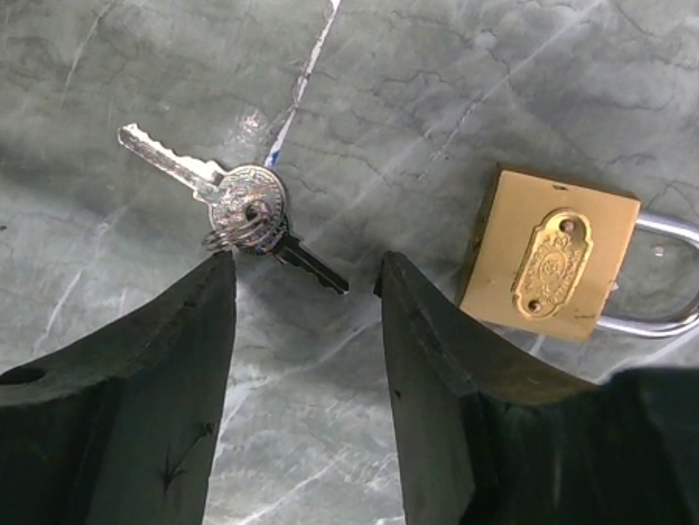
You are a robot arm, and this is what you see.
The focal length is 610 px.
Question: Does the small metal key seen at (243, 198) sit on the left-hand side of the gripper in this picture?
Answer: Yes

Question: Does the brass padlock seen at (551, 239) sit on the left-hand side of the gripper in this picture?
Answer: No

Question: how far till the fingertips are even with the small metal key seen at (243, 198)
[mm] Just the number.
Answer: 13

